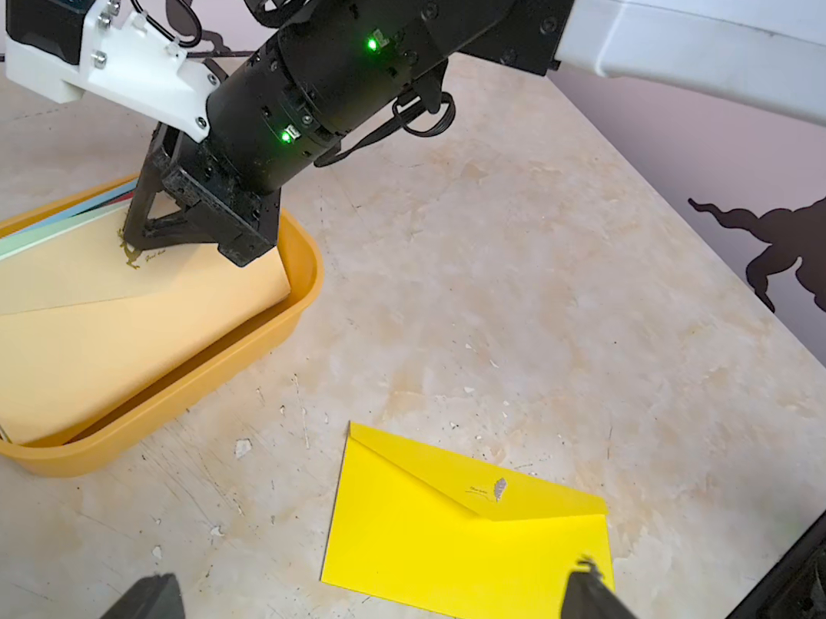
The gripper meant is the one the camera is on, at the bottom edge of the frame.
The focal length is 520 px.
- Distance, please: fingertips to the storage box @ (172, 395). No need to be exact.
- 24 centimetres
